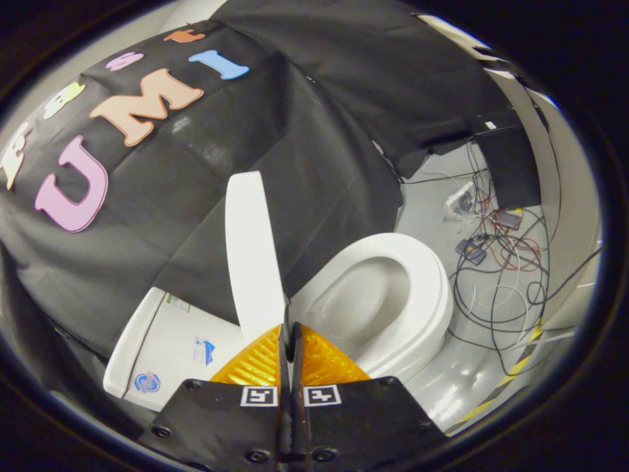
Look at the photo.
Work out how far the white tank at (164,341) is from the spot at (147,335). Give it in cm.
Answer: approximately 3.5 centimeters
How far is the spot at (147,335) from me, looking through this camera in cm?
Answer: approximately 25.1 centimeters
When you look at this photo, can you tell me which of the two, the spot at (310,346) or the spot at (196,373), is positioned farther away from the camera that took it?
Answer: the spot at (196,373)
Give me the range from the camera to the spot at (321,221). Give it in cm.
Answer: approximately 81.9 centimeters
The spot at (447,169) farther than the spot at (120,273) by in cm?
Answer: approximately 56.9 centimeters
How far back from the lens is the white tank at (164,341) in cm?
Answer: approximately 27.2 centimeters
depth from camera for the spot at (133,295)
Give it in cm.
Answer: approximately 46.2 centimeters
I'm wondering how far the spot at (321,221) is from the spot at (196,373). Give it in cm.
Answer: approximately 69.4 centimeters
